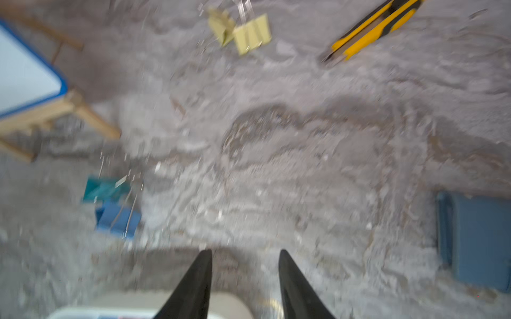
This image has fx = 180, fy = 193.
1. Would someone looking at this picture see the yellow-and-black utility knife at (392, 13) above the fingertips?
Yes.
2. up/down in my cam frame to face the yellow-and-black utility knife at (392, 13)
Go up to aim at the yellow-and-black utility knife.
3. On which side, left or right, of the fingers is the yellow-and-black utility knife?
Right, judging by the image.
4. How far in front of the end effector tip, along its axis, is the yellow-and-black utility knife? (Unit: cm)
21.8 cm forward.
